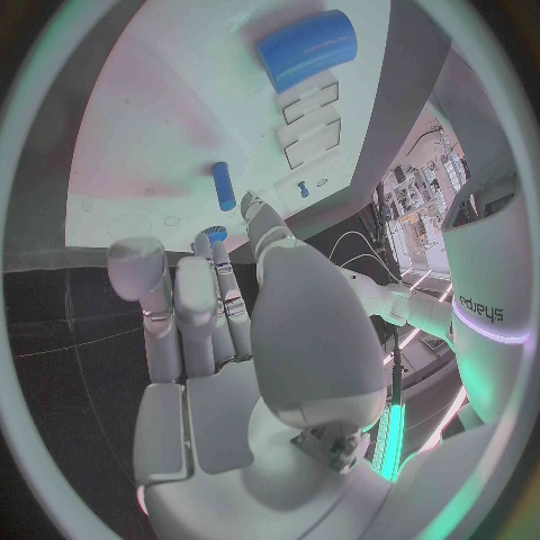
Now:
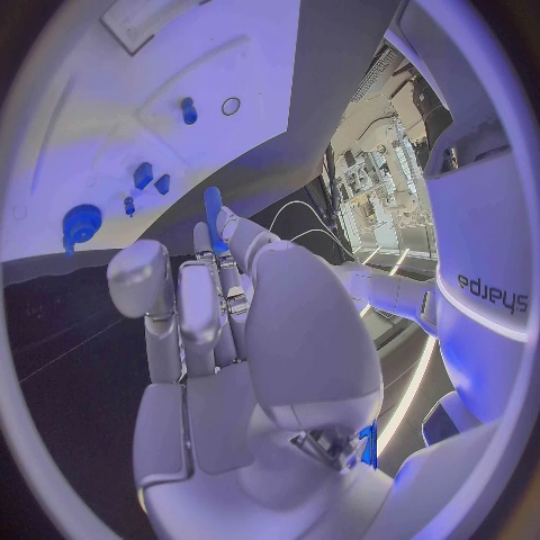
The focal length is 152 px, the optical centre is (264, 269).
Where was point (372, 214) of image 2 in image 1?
[423, 234]
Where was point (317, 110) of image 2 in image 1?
[370, 169]
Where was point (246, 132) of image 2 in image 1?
[324, 189]
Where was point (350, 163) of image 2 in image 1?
[400, 180]
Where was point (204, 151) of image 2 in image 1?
[298, 201]
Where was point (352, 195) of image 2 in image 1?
[403, 212]
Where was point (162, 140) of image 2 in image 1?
[279, 196]
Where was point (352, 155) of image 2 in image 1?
[402, 171]
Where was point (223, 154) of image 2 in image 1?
[307, 201]
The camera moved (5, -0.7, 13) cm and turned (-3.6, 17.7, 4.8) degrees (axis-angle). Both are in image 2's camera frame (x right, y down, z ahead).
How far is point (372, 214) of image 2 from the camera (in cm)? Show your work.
In image 1: (423, 234)
Lens distortion: too large to triangulate
Depth by eye ≈ 269.9 cm
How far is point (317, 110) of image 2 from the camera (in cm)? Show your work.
In image 1: (370, 169)
Lens distortion: too large to triangulate
Depth by eye ≈ 20.2 cm
